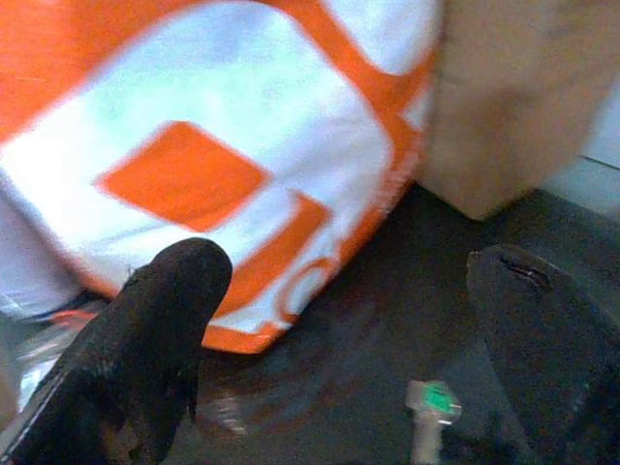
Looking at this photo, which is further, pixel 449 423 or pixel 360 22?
pixel 449 423

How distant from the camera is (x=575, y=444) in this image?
6.3 centimetres

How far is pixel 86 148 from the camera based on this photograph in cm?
16.8

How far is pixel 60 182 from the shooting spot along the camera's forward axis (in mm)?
179

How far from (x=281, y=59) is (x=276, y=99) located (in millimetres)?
18

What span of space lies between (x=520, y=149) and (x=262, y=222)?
9.36 inches

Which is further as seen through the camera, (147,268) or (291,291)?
(291,291)

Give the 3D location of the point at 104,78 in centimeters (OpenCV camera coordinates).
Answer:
(-8.2, -6.0, 15.3)

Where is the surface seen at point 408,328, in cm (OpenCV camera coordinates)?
(7.4, 7.5, 30.9)

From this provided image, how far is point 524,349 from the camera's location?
76 millimetres

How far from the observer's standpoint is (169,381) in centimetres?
7.0

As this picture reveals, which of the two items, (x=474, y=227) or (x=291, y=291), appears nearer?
(x=291, y=291)

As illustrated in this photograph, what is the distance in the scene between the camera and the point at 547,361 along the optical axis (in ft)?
0.229

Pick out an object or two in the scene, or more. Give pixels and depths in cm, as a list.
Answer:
- green-capped key [430, 401]: 26.4 cm

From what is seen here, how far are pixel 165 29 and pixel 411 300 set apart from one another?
0.259m

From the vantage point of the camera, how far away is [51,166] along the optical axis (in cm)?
17.4

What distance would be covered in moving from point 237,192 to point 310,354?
151mm

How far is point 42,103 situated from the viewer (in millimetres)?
156
